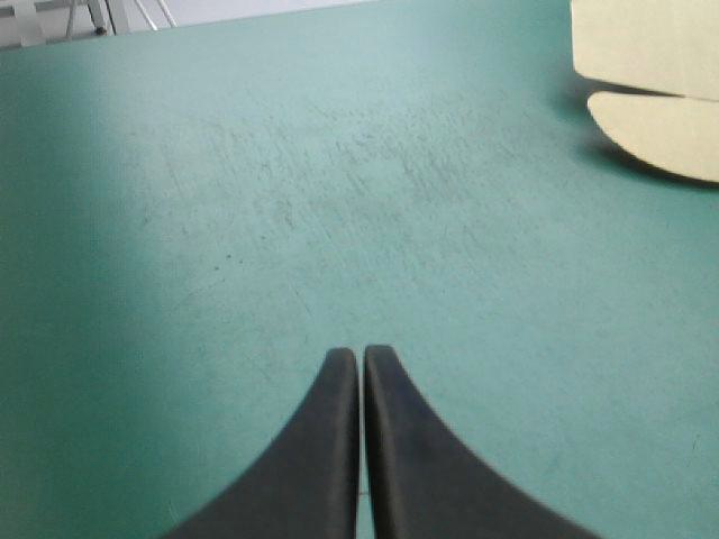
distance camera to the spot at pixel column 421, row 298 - 37 centimetres
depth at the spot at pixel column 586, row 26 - 51 centimetres
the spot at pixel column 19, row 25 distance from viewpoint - 223 centimetres
